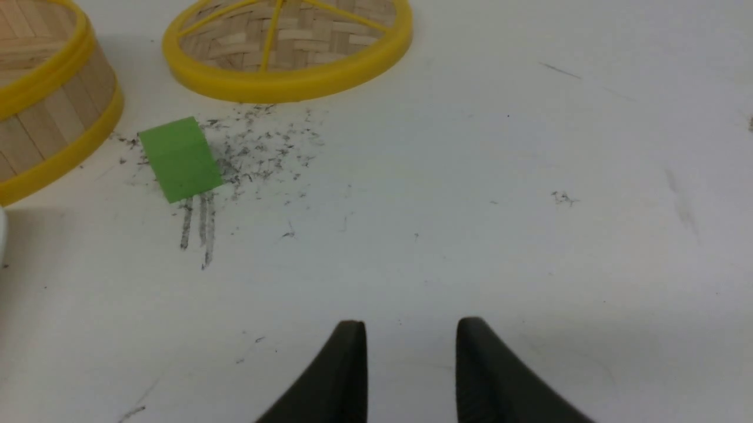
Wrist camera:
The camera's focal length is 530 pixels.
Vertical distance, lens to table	21.2 centimetres
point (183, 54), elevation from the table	1.9 centimetres
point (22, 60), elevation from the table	2.8 centimetres
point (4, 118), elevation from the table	5.2 centimetres
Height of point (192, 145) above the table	3.3 centimetres
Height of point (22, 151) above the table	2.9 centimetres
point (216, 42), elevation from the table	2.5 centimetres
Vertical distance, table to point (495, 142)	0.0 centimetres
